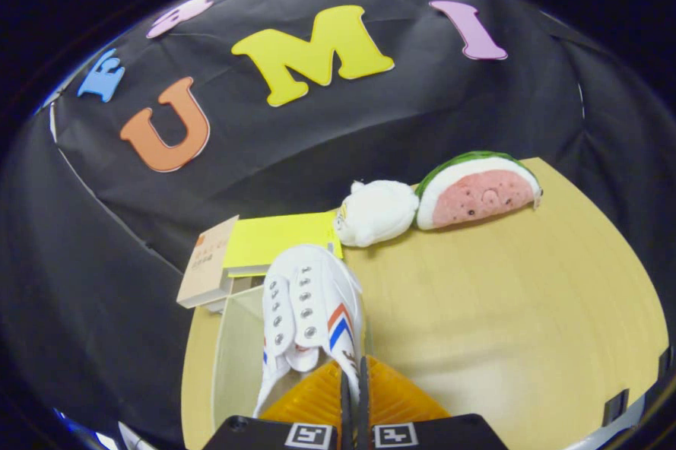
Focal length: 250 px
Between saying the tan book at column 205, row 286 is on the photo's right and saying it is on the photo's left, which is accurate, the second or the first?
the second
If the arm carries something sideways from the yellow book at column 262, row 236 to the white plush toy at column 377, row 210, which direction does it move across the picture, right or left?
right
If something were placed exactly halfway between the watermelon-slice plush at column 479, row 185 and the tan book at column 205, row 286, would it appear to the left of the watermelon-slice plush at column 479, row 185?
yes
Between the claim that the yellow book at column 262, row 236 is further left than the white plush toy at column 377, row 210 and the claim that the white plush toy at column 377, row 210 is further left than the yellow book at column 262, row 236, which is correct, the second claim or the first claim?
the first claim
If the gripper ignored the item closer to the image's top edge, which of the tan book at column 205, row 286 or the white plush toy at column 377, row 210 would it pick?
the tan book
